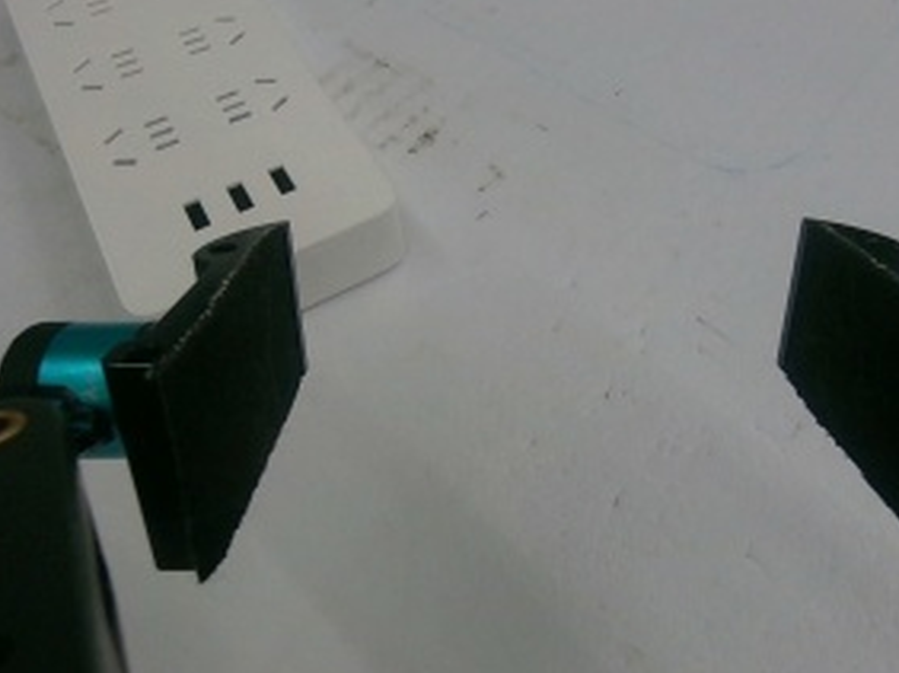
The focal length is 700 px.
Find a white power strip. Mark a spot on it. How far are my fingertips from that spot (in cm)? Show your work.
Where the fingertips would meet: pixel (541, 342), depth ≈ 11.2 cm
White power strip: pixel (211, 148), depth ≈ 22.8 cm
Ahead = object depth - fingertip depth = 22.8 - 11.2 = 11.6 cm
Right of the fingertips ≈ -9.9 cm
Down from the fingertips ≈ -5.7 cm
Straight-line distance = √(ahead² + right² + down²) = √(11.6² + (-9.9)² + (-5.7)²) = 16.3 cm
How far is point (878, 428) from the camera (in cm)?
9.0
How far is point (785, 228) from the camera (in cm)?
25.2
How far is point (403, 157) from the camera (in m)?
0.267
